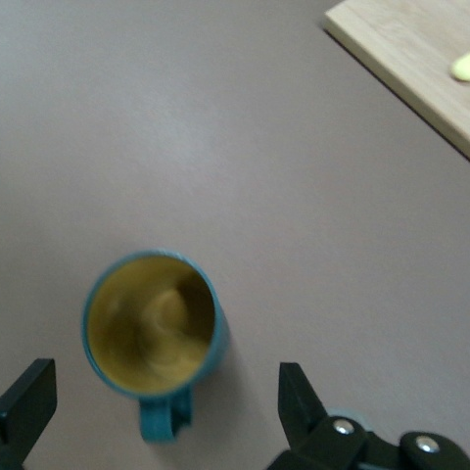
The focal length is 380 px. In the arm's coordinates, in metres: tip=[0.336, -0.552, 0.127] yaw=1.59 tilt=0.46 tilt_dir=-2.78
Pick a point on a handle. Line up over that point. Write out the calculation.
Handle: at (165, 415)
Spot straight below the gripper: (208, 378)
Offset right in the picture ≈ -0.013 m
Offset up in the picture ≈ -0.019 m
Picture right, in the arm's axes = (cos(yaw), sin(yaw)) = (cos(1.59), sin(1.59)) = (-0.019, 1.000)
Picture up, in the arm's axes = (-sin(yaw), cos(yaw)) = (-1.000, -0.019)
Move = offset right × picture right + offset up × picture up = -0.013 × (-0.019, 1.000) + (-0.019) × (-1.000, -0.019) = (0.019, -0.013) m
New position = tip + move = (0.336, -0.552) + (0.019, -0.013) = (0.355, -0.565) m
Length of the move = √(0.019² + (-0.013)²) = 0.023 m
Already lined up (within 0.02 m)? 0.023 ≥ 0.02, so no
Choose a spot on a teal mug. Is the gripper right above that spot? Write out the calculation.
Teal mug: at (155, 328)
Spot straight below the gripper: (208, 378)
Offset right in the picture ≈ -0.041 m
Offset up in the picture ≈ 0.039 m
Picture right, in the arm's axes = (cos(yaw), sin(yaw)) = (cos(1.59), sin(1.59)) = (-0.019, 1.000)
Picture up, in the arm's axes = (-sin(yaw), cos(yaw)) = (-1.000, -0.019)
Move = offset right × picture right + offset up × picture up = -0.041 × (-0.019, 1.000) + 0.039 × (-1.000, -0.019) = (-0.038, -0.042) m
New position = tip + move = (0.336, -0.552) + (-0.038, -0.042) = (0.298, -0.594) m
Length of the move = √((-0.038)² + (-0.042)²) = 0.057 m
Lined up (within 0.02 m)? 0.057 ≥ 0.02, so no
